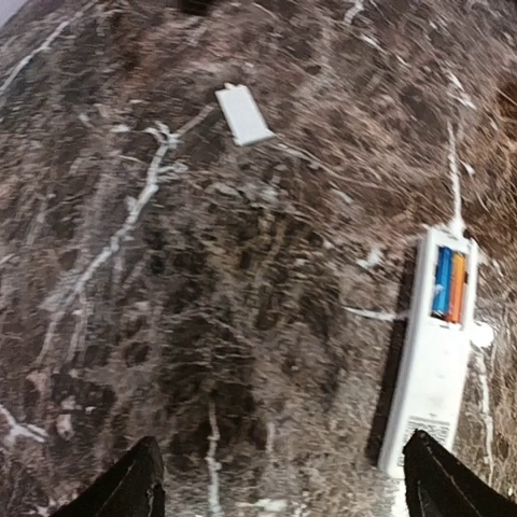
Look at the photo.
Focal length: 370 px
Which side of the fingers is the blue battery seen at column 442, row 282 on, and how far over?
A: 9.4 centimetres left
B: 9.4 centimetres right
B
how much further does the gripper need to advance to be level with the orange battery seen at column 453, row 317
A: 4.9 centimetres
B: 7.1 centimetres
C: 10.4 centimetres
C
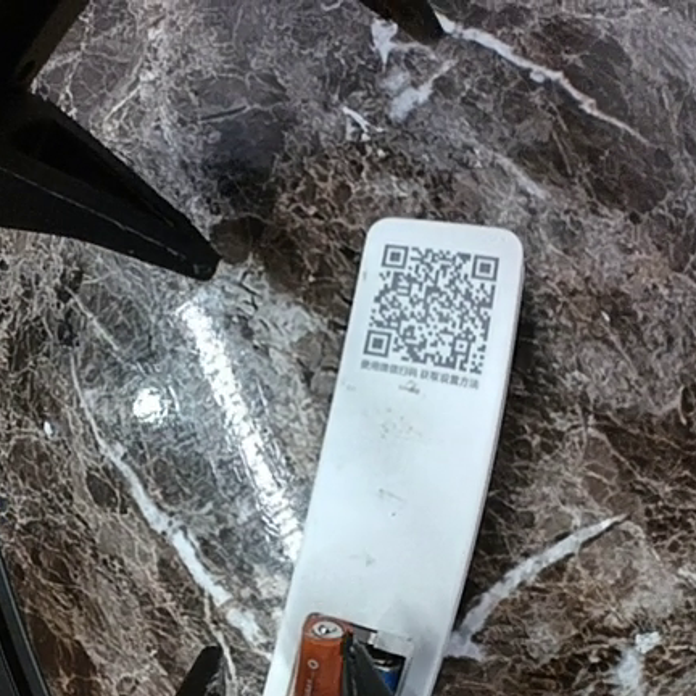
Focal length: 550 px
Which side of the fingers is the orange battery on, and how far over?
0.7 centimetres right
